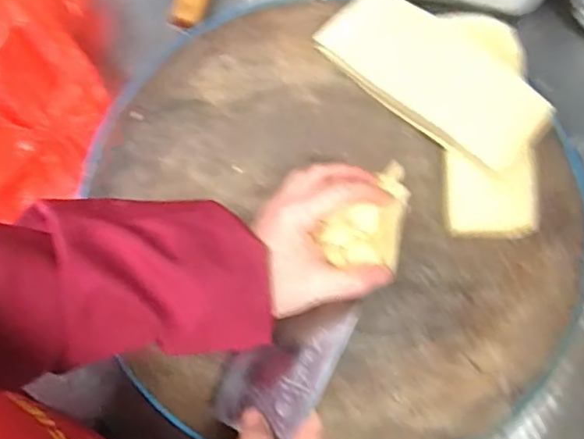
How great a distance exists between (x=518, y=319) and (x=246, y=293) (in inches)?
8.67

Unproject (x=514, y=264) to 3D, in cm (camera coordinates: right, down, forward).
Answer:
(17.6, 3.5, 47.4)

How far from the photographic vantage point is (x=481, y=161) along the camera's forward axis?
1.550ft

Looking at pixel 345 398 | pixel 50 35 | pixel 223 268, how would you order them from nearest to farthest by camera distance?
pixel 223 268
pixel 345 398
pixel 50 35

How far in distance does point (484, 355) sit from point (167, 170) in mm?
291

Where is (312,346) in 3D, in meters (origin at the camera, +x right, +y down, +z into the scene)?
(0.014, 0.089, 0.414)

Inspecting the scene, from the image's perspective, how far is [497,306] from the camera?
0.466 metres

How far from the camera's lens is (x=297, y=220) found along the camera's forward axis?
1.349 ft

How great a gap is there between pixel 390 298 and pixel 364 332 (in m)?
0.034

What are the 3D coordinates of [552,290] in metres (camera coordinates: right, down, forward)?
(0.203, 0.055, 0.470)

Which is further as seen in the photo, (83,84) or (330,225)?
(83,84)

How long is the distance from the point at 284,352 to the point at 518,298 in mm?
190

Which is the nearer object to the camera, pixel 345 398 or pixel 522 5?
pixel 345 398

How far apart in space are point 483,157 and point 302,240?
6.70 inches

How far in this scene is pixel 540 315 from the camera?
1.527 ft

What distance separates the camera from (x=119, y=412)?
1.593 ft

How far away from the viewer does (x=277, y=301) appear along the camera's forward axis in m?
0.404

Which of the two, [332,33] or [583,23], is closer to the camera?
[332,33]

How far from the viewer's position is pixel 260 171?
1.632 ft

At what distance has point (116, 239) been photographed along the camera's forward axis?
37.3cm

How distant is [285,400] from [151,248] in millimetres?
137

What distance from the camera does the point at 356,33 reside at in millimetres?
510

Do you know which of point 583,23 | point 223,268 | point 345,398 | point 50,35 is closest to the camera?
point 223,268
